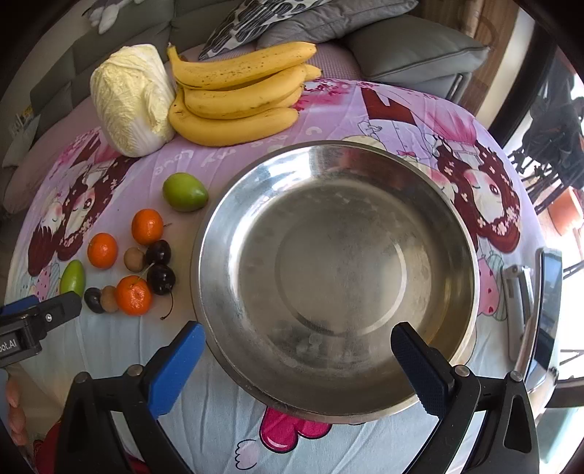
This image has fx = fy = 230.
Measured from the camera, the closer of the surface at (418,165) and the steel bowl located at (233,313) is the steel bowl located at (233,313).
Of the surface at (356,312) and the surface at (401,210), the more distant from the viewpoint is the surface at (401,210).
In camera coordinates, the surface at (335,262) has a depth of 189 mm.
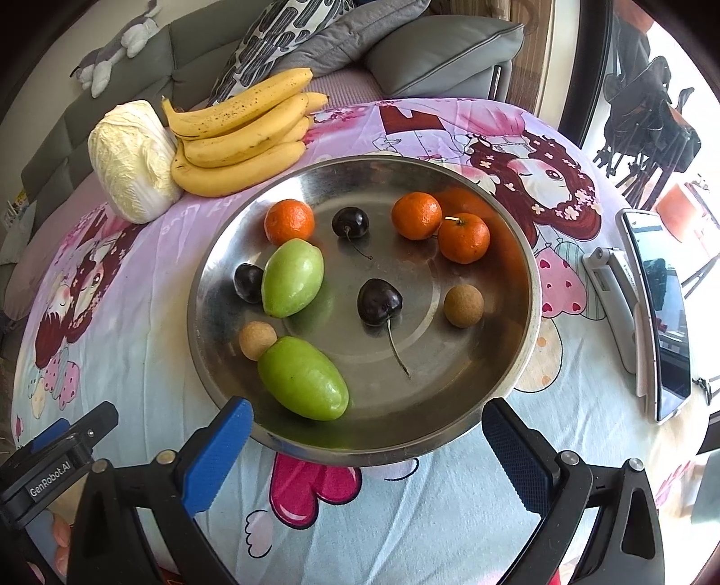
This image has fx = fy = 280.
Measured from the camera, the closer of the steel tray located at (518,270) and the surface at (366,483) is the surface at (366,483).
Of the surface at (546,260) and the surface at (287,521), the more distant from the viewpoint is the surface at (546,260).
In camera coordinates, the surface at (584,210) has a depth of 201 mm.
